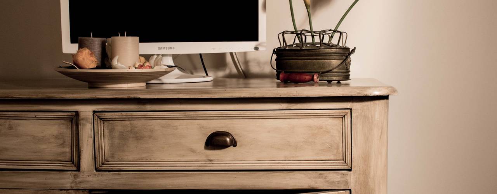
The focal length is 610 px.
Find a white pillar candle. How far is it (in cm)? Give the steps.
Location: (125, 49)
Endpoints: (116, 36), (134, 62)
Span in the image = sqrt((134 - 116)^2 + (62 - 36)^2) = 32 px
Real span: about 7.7 cm
Distance from the camera = focal length * real span / span in the image = 610 * 7.7 / 32 = 146.8 cm
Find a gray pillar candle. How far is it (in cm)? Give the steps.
Location: (94, 47)
Endpoints: (79, 37), (105, 57)
Span in the image = sqrt((105 - 79)^2 + (57 - 37)^2) = 33 px
Real span: about 8.0 cm
Distance from the camera = focal length * real span / span in the image = 610 * 8.0 / 33 = 147.9 cm
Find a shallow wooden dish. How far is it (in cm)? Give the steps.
Location: (114, 77)
Endpoints: (56, 70), (174, 69)
Span in the image = sqrt((174 - 56)^2 + (70 - 69)^2) = 118 px
Real span: about 27.7 cm
Distance from the camera = focal length * real span / span in the image = 610 * 27.7 / 118 = 143.2 cm
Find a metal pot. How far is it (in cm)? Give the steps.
Location: (315, 57)
Endpoints: (273, 52), (350, 61)
Span in the image = sqrt((350 - 273)^2 + (61 - 52)^2) = 78 px
Real span: about 18.9 cm
Distance from the camera = focal length * real span / span in the image = 610 * 18.9 / 78 = 147.8 cm
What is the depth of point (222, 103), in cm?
136.8
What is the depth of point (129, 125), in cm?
138.2
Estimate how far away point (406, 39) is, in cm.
184.0
